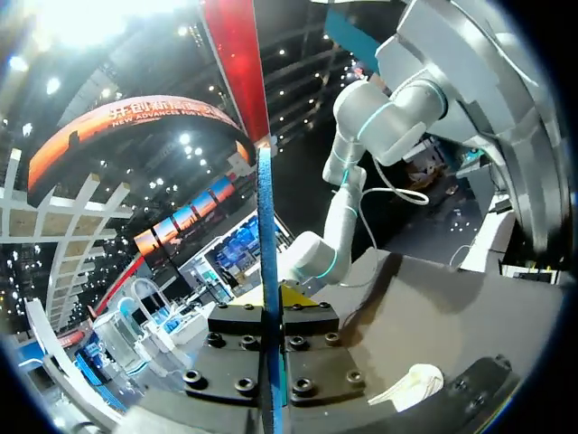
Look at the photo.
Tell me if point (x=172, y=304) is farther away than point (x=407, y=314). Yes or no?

Yes

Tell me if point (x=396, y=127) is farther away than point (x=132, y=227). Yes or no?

No

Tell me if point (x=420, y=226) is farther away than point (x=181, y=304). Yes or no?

No

